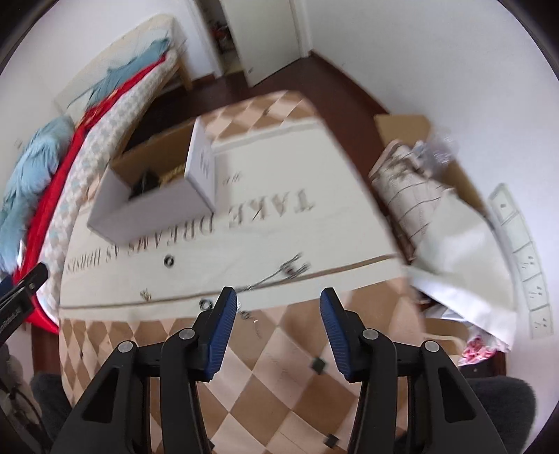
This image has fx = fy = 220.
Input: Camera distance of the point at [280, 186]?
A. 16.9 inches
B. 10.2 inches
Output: B
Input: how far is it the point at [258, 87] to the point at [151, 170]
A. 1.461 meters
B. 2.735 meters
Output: A
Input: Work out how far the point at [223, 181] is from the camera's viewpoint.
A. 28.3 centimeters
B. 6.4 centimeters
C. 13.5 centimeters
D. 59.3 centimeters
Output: A
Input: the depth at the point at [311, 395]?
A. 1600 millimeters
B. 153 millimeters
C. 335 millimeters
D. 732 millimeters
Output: B
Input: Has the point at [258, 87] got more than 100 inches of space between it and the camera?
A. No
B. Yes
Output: A
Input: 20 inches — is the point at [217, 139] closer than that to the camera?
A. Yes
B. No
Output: A
